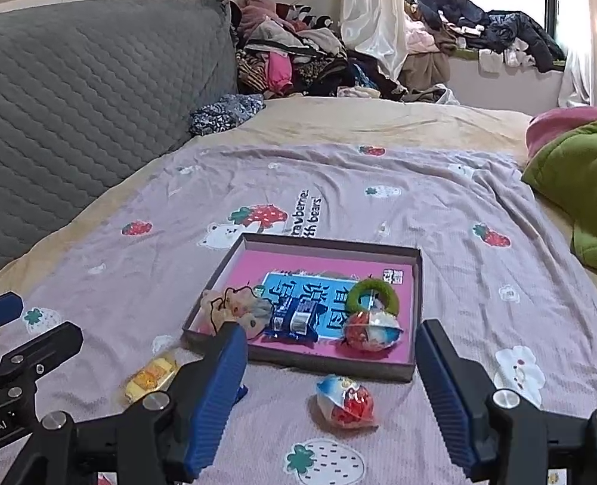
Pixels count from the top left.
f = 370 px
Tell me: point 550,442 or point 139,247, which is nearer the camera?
point 550,442
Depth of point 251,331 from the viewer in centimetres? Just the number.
45.8
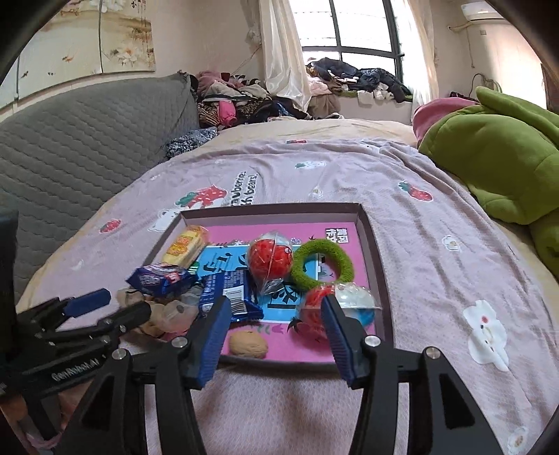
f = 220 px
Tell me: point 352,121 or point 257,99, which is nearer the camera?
point 352,121
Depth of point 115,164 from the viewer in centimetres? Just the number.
68.3
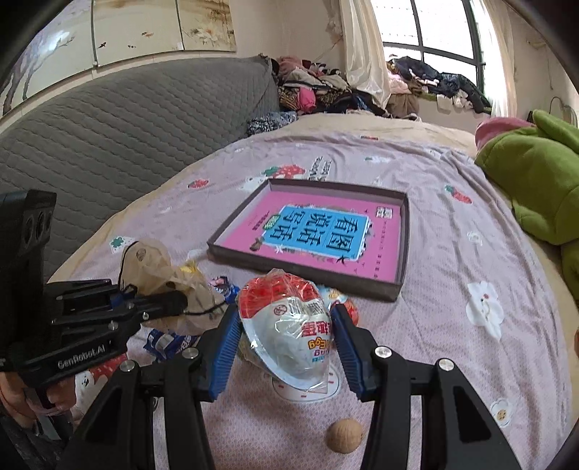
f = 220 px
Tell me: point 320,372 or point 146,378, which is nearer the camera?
point 146,378
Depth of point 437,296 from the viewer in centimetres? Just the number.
23.7
